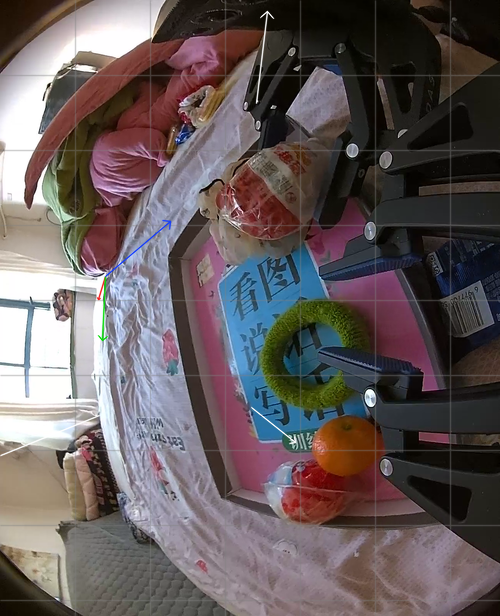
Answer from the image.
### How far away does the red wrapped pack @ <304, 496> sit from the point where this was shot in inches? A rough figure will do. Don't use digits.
four inches

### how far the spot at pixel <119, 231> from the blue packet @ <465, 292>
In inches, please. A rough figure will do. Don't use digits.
thirty-seven inches

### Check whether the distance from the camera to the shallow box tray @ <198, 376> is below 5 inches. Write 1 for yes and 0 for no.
0

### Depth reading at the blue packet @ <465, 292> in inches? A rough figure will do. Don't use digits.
three inches

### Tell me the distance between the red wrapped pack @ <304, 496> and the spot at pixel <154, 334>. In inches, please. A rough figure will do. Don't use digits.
fifteen inches

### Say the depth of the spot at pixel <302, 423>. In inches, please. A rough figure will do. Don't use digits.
seven inches

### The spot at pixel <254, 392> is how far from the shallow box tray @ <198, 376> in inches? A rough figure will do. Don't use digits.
three inches

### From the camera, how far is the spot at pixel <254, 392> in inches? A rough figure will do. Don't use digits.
eight inches

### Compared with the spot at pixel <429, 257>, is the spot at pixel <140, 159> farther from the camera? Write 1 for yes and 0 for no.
1

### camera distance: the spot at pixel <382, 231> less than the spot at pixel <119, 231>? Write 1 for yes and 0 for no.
1

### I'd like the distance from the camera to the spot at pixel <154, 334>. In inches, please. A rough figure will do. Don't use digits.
sixteen inches

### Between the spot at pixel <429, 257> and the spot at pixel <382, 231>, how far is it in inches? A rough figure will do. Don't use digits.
two inches

